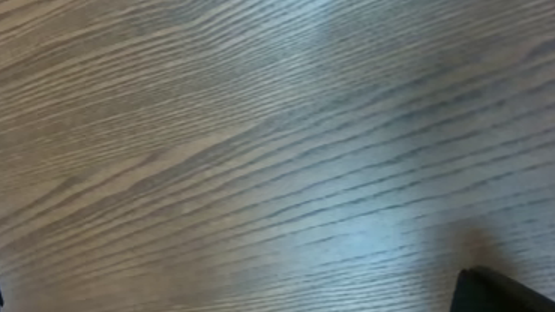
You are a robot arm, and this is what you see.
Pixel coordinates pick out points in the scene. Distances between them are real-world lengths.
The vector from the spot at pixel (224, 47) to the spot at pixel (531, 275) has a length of 222 mm.
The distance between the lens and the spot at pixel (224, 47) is 286 mm.
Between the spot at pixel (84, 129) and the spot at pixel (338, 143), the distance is 173 mm.
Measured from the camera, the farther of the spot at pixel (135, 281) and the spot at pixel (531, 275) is the spot at pixel (135, 281).
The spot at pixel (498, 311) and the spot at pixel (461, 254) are 233 mm apart.
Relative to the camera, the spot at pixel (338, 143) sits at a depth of 295 mm.
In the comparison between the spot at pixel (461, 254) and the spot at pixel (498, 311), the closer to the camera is the spot at pixel (498, 311).
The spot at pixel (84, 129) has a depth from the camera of 328 mm.
